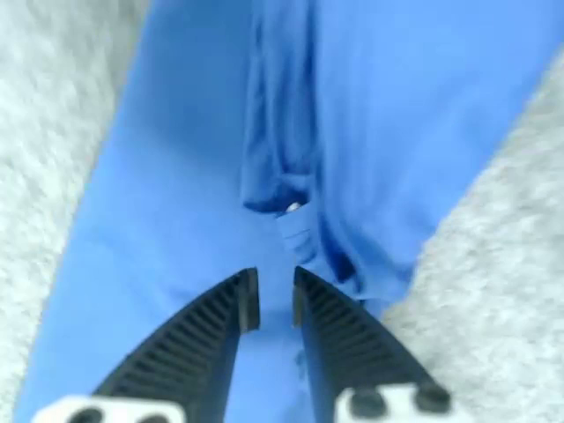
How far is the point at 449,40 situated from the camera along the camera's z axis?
12.3 cm

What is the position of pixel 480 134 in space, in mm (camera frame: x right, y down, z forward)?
(67, -26, 135)

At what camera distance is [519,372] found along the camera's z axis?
20.0 cm

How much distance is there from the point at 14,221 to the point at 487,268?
21.3 cm

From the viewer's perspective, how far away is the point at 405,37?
0.124 m

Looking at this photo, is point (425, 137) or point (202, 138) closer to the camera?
point (425, 137)

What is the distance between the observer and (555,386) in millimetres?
203

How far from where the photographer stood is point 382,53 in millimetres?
127

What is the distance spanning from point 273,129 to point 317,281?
0.064 m

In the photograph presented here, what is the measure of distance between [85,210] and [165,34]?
0.082 meters

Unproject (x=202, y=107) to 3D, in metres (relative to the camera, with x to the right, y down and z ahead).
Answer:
(-0.031, -0.041, 0.157)

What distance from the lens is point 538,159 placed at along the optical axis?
0.161 metres

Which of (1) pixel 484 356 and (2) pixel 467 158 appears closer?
(2) pixel 467 158

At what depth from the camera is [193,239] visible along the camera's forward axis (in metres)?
0.178

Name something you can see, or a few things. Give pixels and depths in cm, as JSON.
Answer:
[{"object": "blue shirt", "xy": [177, 176], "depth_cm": 16.8}]

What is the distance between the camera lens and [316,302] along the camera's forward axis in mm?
115

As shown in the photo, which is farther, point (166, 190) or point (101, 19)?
point (166, 190)

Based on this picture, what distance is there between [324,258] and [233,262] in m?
0.042
